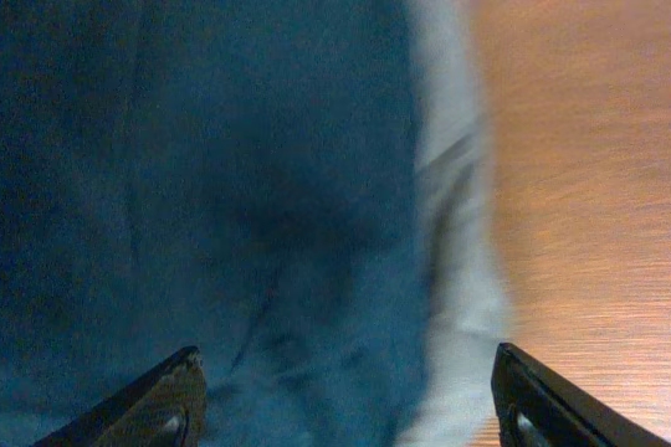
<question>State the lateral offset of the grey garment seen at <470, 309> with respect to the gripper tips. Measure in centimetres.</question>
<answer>5.7 cm to the right, approximately.</answer>
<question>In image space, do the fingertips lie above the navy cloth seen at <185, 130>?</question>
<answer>No.</answer>
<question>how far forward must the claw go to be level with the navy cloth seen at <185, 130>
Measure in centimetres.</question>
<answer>Roughly 14.5 cm ahead of the tips.</answer>
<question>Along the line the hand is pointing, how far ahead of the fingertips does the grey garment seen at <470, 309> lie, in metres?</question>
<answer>Roughly 0.082 m ahead of the tips.</answer>
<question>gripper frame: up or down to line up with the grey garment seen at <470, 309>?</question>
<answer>Shift down.</answer>
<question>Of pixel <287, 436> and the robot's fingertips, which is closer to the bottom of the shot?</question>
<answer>Pixel <287, 436> is closer to the bottom edge than the robot's fingertips.</answer>
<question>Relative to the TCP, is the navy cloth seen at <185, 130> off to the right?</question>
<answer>no</answer>
